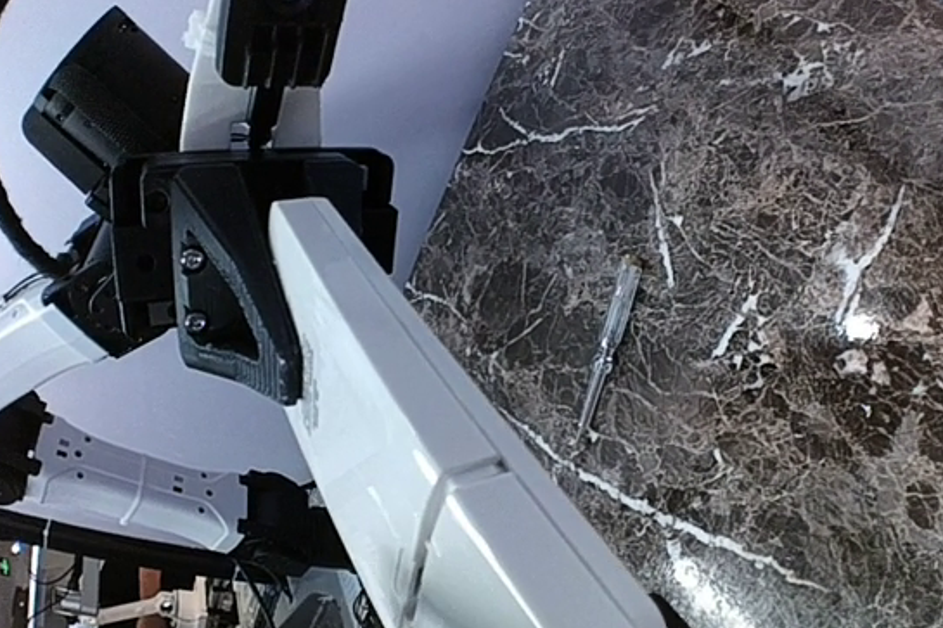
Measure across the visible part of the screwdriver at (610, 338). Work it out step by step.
Actual size ≈ 11.2 cm
Edges: (585, 431), (634, 256)
Apparent size = √((634 - 585)² + (431 - 256)²) = 182 px
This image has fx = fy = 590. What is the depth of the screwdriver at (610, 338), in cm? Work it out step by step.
Distance = focal length · actual size / apparent size = 590 · 11.2 / 182 = 36.3 cm
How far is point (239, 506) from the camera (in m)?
0.477
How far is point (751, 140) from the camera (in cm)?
29.8
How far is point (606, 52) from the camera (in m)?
0.438
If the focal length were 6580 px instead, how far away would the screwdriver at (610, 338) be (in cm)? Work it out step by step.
Distance = focal length · actual size / apparent size = 6580 · 11.2 / 182 = 404.9 cm
